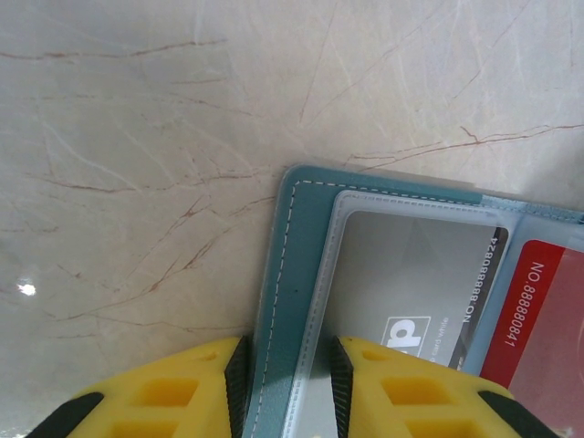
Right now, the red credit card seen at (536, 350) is 7.3 centimeters from the gripper tips.
